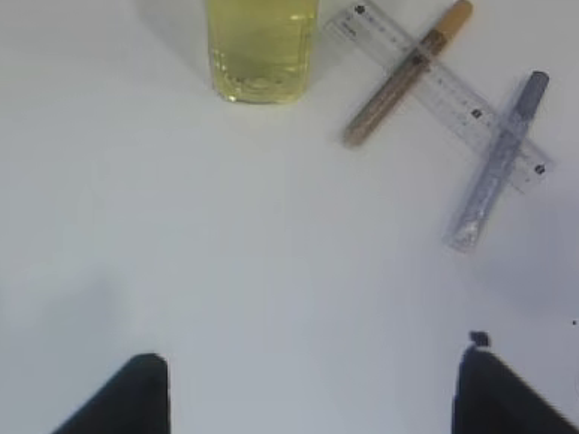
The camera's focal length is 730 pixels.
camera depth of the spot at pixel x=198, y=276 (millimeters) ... 413
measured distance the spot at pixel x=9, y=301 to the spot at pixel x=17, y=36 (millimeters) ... 169
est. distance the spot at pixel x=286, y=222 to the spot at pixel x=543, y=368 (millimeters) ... 164
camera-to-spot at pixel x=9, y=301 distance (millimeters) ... 403
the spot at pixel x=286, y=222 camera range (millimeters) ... 426
